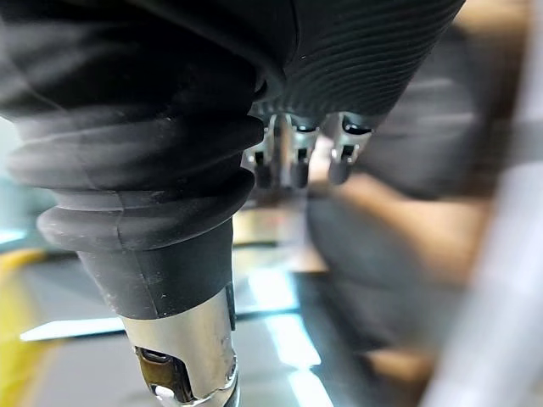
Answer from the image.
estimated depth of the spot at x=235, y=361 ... 10.5 cm
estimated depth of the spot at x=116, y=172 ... 5.1 cm
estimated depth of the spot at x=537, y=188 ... 22.8 cm
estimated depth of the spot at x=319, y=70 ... 8.3 cm
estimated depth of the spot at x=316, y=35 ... 6.6 cm
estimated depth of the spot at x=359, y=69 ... 8.2 cm
